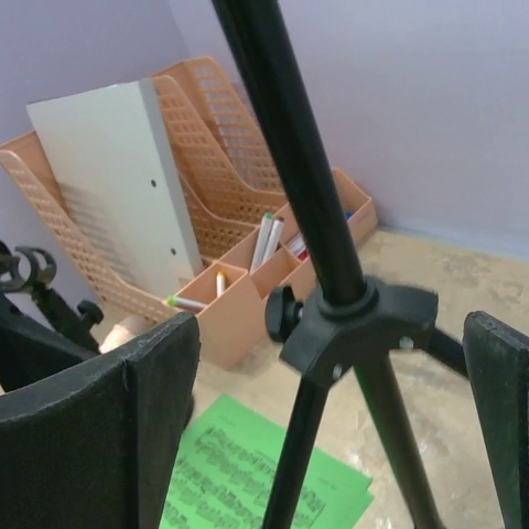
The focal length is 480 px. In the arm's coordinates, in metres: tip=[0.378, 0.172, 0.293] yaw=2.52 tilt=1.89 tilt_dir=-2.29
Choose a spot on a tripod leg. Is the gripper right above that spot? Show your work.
Tripod leg: pixel (374, 374)
Spot straight below the gripper: below the image
Offset right in the image ≈ 0.001 m
Offset up in the image ≈ 0.040 m
Image right, in the arm's axes = (cos(yaw), sin(yaw)) = (cos(2.52), sin(2.52)) = (-0.813, 0.582)
Image up, in the arm's axes = (-sin(yaw), cos(yaw)) = (-0.582, -0.813)
Move = offset right · image right + offset up · image up = 0.001 · (-0.813, 0.582) + 0.040 · (-0.582, -0.813) = (-0.024, -0.032) m
Goal = tip + move = (0.378, 0.172) + (-0.024, -0.032) = (0.354, 0.140) m
Distance to move = √((-0.024)² + (-0.032)²) = 0.040 m
Lined up (within 0.02 m)? 0.040 ≥ 0.02, so no
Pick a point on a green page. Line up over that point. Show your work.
Green page: pixel (231, 440)
Spot straight below the gripper: below the image
Offset right in the image ≈ -0.183 m
Offset up in the image ≈ 0.195 m
Image right, in the arm's axes = (cos(yaw), sin(yaw)) = (cos(2.52), sin(2.52)) = (-0.813, 0.582)
Image up, in the arm's axes = (-sin(yaw), cos(yaw)) = (-0.582, -0.813)
Move = offset right · image right + offset up · image up = -0.183 · (-0.813, 0.582) + 0.195 · (-0.582, -0.813) = (0.035, -0.265) m
Goal = tip + move = (0.378, 0.172) + (0.035, -0.265) = (0.413, -0.093) m
Distance to move = √(0.035² + (-0.265)²) = 0.267 m
Lined up before the move (within 0.02 m)? 0.267 ≥ 0.02, so no
